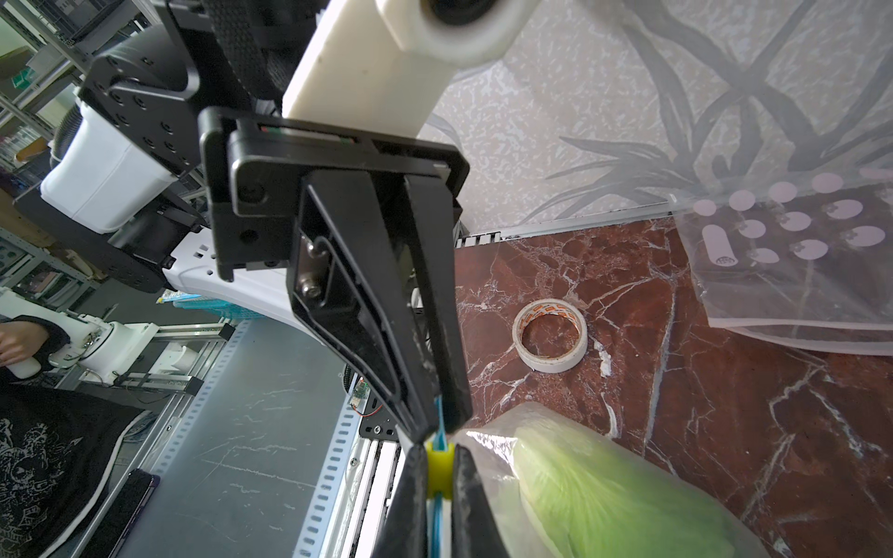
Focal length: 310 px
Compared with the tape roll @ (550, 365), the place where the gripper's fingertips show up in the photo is lower.
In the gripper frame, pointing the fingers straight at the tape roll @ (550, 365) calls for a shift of 14.0 cm right and 17.4 cm down.
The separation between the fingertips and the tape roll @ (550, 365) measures 33.2 cm.
